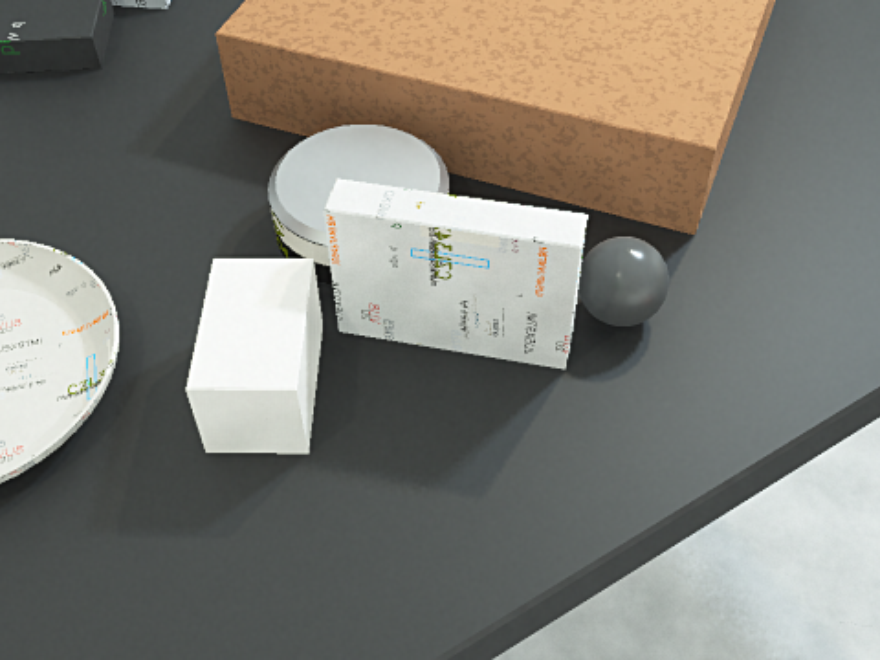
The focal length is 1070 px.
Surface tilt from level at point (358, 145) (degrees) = 0
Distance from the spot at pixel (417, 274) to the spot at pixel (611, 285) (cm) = 8
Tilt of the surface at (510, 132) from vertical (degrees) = 0
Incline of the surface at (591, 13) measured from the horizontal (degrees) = 0
